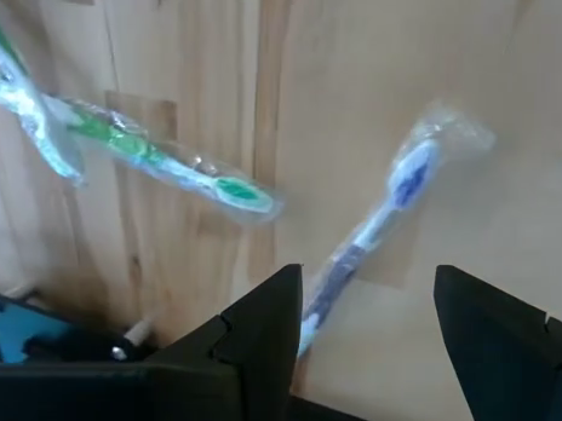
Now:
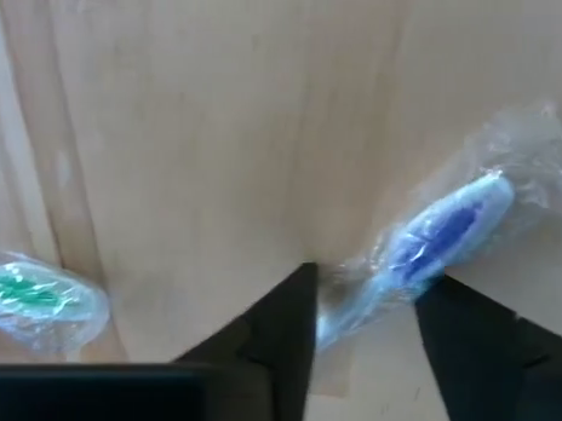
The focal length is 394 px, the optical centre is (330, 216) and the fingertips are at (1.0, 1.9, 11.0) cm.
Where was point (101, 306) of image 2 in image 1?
[272, 206]
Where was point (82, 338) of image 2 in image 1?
[256, 221]
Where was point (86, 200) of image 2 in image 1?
[275, 148]
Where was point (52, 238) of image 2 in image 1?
[252, 163]
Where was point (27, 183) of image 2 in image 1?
[247, 134]
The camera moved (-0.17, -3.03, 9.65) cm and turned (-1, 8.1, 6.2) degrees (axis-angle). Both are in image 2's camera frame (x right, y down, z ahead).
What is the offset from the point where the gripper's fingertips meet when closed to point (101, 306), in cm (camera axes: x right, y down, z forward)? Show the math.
Same point in image 1: (272, 206)
Lens distortion: small
Without the rotation = (272, 206) rotated by (1, -8.1, -6.2) degrees = (212, 208)
Parallax in x = 212 - 101 = 111 px
Pixels from centre = 212 - 330 = -118 px
Depth = (focal length * move right - pixels from centre * move ahead) / parallax = (394 * (-0.17) - (-118) * 9.65) / 111 = (-66.98 - (-1138.7)) / 111 = 1071.72 / 111 = 9.7 cm
Right of the camera = (x - centre x) * depth / focal length = (101 - 330) * 9.7 / 394 = -5.6 cm
Down from the camera = (y - centre y) * depth / focal length = (306 - 216) * 9.7 / 394 = 2.2 cm
From the fingertips = (right, down, depth) - fingertips = (-5.6, 2.2, 9.7) - (1.0, 1.9, 11.0) = (-6.6, 0.3, -1.3) cm
Would the fingertips close on that exact spot? no
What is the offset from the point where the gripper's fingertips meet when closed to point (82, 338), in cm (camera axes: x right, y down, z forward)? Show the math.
Same point in image 1: (256, 221)
Lens distortion: small
Without the rotation = (256, 221) rotated by (1, -8.1, -6.2) degrees = (197, 226)
Parallax in x = 197 - 82 = 115 px
Pixels from centre = 197 - 330 = -133 px
Depth = (focal length * move right - pixels from centre * move ahead) / parallax = (394 * (-0.17) - (-133) * 9.65) / 115 = (-66.98 - (-1283.45)) / 115 = 1216.47 / 115 = 10.6 cm
Right of the camera = (x - centre x) * depth / focal length = (82 - 330) * 10.6 / 394 = -6.7 cm
Down from the camera = (y - centre y) * depth / focal length = (338 - 216) * 10.6 / 394 = 3.3 cm
From the fingertips = (right, down, depth) - fingertips = (-6.7, 3.3, 10.6) - (1.0, 1.9, 11.0) = (-7.7, 1.4, -0.4) cm
Would the fingertips close on that exact spot? no
